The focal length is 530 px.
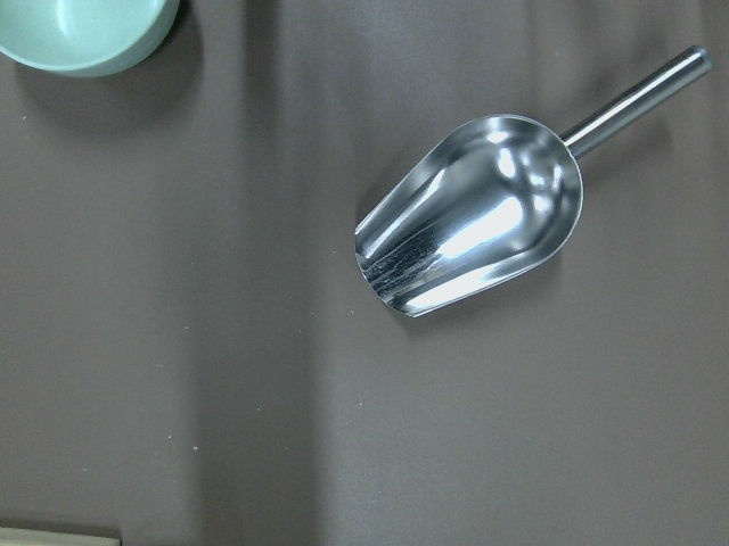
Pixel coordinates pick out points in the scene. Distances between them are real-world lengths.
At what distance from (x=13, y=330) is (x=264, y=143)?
0.720 ft

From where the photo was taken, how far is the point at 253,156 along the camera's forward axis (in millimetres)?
363

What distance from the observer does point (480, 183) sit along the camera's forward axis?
1.092 ft

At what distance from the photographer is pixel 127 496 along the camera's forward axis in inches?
14.24

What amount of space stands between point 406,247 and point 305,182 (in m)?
0.084

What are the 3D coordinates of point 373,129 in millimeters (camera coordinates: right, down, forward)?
(5, -97, 360)

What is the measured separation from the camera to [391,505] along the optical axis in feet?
1.162

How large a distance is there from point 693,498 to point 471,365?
0.557 feet

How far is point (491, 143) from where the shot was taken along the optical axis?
0.325 m

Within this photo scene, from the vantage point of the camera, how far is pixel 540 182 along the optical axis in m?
0.326

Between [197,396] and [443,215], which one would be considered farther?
[197,396]

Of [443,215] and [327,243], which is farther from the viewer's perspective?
[327,243]

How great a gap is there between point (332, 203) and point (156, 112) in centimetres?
13.8

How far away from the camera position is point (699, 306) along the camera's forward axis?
348 millimetres

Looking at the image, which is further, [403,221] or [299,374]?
[299,374]

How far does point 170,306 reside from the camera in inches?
14.30

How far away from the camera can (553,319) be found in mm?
352

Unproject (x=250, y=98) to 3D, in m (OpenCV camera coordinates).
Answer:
(-0.080, -0.120, 0.364)

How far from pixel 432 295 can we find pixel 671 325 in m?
0.161

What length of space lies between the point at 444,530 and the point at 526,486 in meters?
0.062

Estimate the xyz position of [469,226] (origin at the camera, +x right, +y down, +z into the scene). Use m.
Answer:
(0.066, -0.028, 0.335)
